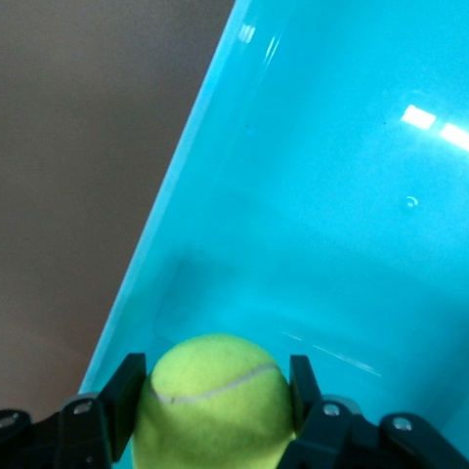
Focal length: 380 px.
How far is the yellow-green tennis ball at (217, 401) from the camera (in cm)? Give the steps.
Physical size ≈ 5.3 cm
Endpoints: (140, 401), (290, 401)
Size in the image = 290 - 140 = 150 px
Depth = focal length · physical size / size in the image = 380 · 5.3 / 150 = 13.4 cm
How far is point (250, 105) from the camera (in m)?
0.210
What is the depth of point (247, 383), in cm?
12.9
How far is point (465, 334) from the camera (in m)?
0.244
